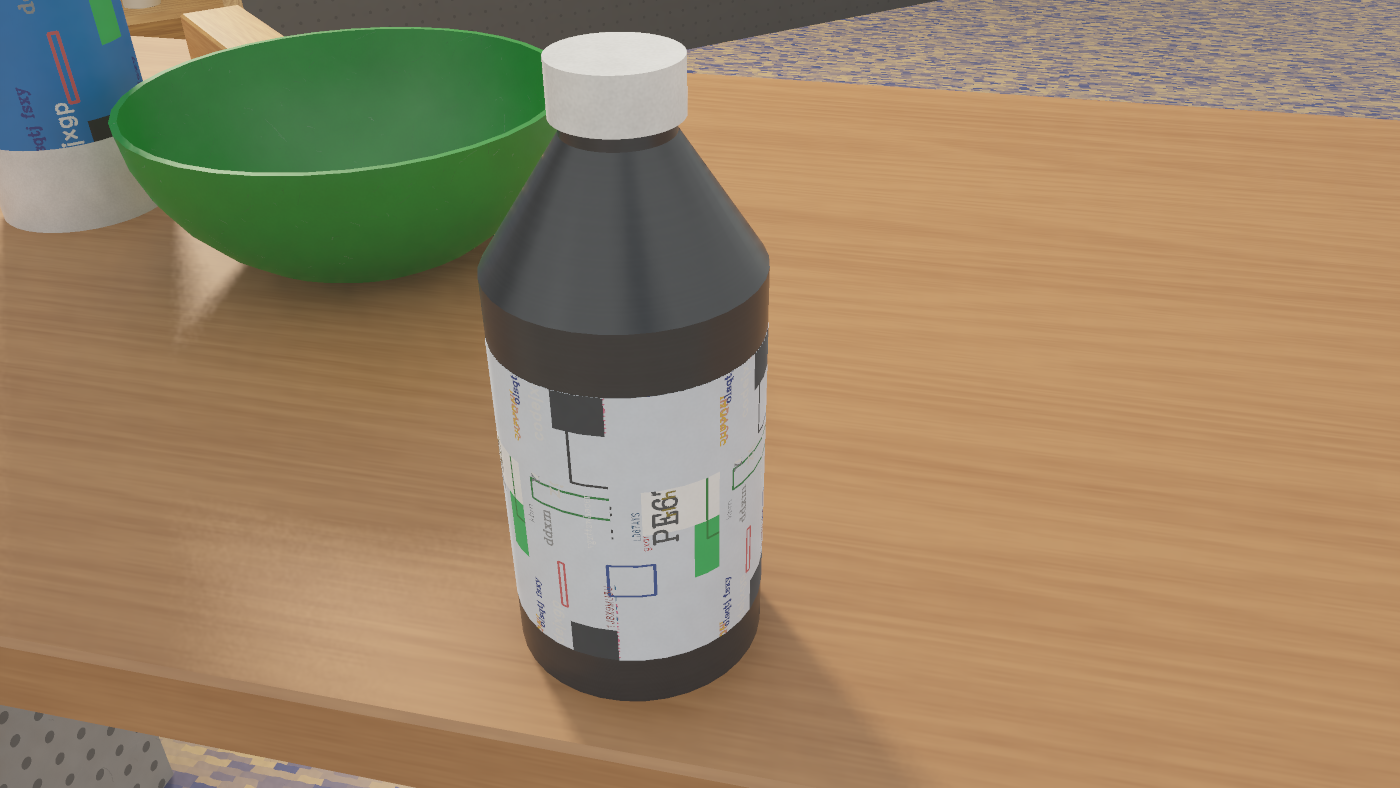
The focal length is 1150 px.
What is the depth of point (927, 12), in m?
3.99
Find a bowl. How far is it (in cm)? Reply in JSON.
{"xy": [341, 127], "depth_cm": 56.5}
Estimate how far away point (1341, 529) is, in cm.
35.0
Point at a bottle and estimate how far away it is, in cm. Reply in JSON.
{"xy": [629, 383], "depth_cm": 24.2}
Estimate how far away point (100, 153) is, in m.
0.52
